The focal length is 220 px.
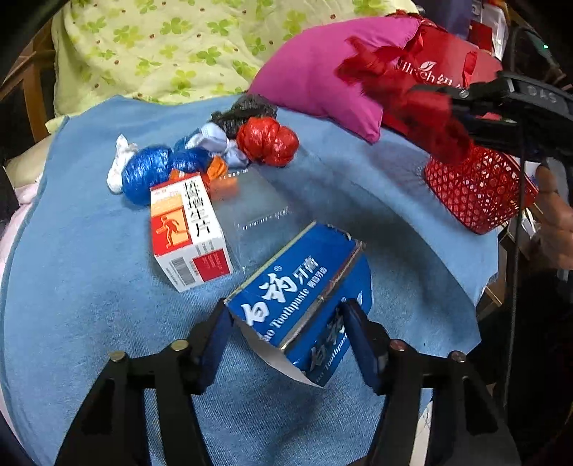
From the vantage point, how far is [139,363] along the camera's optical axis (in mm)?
62

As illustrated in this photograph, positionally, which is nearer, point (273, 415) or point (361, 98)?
point (273, 415)

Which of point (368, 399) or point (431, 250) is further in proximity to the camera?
point (431, 250)

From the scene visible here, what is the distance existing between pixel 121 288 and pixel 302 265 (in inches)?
5.99

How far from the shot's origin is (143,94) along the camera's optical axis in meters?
0.483

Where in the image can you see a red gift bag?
(447, 57)

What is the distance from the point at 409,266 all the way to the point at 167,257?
198 millimetres

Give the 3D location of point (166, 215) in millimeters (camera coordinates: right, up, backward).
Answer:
(-84, 21, -137)

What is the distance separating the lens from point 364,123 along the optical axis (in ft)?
1.143

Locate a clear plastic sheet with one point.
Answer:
(258,218)

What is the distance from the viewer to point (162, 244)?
12.2 centimetres

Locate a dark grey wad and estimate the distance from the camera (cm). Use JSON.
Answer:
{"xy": [247, 111], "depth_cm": 28.8}

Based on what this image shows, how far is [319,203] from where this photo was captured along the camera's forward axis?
223mm

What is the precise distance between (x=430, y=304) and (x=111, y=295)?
27.4 cm

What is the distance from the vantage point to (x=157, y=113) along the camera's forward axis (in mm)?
404

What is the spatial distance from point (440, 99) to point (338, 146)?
23.9 cm

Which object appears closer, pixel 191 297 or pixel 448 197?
pixel 191 297

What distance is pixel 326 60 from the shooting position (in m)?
0.319

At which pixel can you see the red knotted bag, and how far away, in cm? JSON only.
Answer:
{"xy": [269, 142], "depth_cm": 22.8}

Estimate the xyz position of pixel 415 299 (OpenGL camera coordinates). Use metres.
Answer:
(0.111, -0.045, -0.161)

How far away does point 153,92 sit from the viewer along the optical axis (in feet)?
1.646
